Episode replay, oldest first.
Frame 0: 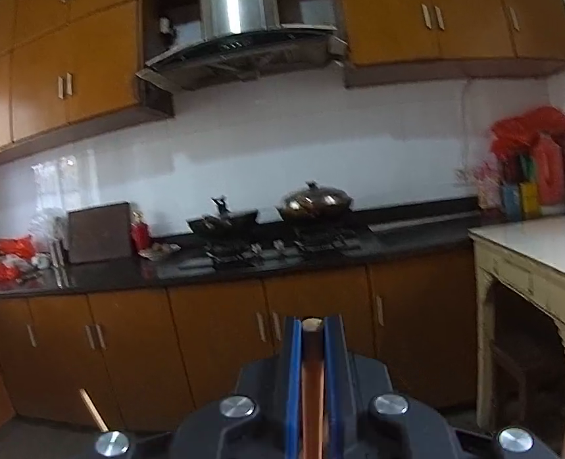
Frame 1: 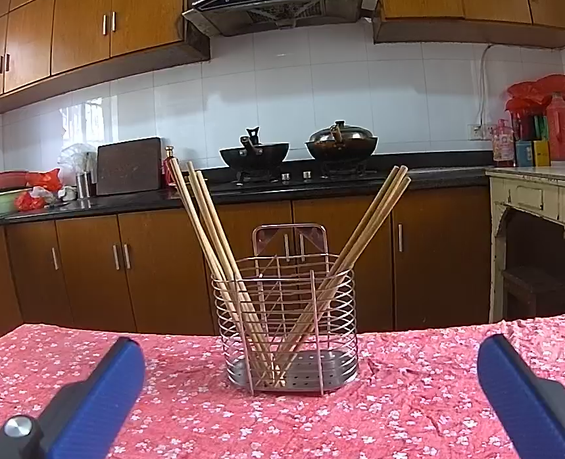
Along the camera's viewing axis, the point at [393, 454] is 0.29m out.
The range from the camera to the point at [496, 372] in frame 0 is 1.14m.
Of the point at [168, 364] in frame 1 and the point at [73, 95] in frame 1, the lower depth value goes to the point at [168, 364] in frame 1.
